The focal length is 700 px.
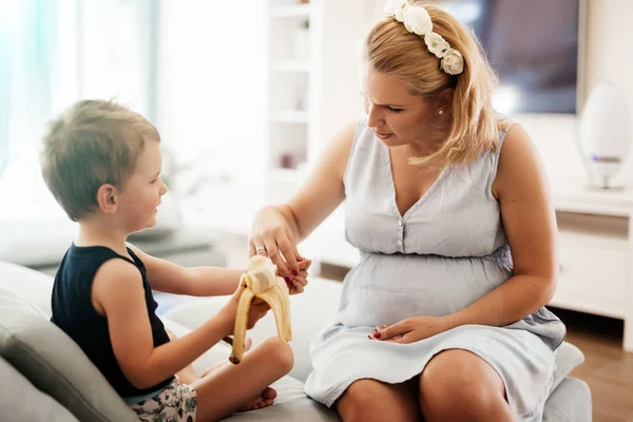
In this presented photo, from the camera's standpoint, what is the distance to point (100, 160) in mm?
1021

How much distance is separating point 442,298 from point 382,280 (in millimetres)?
135

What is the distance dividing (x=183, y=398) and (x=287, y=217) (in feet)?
1.91

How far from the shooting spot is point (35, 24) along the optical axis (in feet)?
14.4

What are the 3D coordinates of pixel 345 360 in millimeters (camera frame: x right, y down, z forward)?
(57, 291, 1361)

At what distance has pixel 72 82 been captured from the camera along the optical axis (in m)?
4.75

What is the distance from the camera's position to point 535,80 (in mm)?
3582

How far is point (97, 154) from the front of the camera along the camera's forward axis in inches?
40.1

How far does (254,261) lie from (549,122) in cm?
288

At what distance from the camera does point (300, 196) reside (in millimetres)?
1662

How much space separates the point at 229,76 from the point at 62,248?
3028 millimetres

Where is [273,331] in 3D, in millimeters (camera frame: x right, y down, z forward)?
(-111, 314, 1811)

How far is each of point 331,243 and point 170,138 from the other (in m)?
2.06

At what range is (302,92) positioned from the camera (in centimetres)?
458

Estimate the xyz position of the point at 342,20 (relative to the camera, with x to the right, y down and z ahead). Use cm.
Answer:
(16, -115, 420)

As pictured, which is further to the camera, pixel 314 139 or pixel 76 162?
pixel 314 139

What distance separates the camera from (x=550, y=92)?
11.6 ft

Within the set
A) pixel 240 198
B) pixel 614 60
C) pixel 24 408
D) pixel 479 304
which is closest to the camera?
pixel 24 408

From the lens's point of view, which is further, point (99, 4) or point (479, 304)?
point (99, 4)

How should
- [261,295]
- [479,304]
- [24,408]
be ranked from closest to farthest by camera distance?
[24,408]
[261,295]
[479,304]

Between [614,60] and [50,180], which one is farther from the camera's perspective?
[614,60]

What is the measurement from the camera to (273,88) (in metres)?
4.44

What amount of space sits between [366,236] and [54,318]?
2.21 feet
